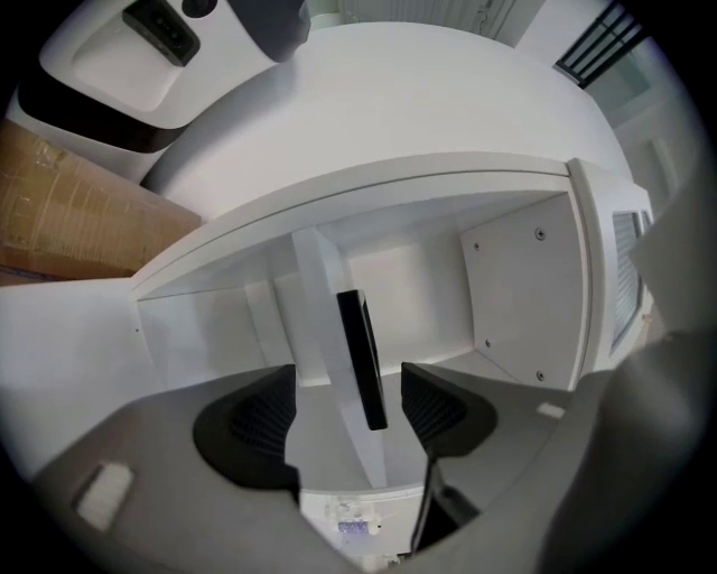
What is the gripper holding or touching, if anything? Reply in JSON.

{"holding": null, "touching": null}

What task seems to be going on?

Reaching for an object in a cabinet

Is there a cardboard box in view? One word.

Yes

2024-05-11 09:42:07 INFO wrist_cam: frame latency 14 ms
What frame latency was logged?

14 ms

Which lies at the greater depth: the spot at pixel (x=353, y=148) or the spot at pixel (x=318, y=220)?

From the camera's viewpoint, the farther of the spot at pixel (x=353, y=148) and the spot at pixel (x=318, y=220) is the spot at pixel (x=353, y=148).

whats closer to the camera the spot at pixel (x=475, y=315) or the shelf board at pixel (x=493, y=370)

When the spot at pixel (x=475, y=315) and the shelf board at pixel (x=493, y=370) are compared by distance to the camera, the closer is the shelf board at pixel (x=493, y=370).

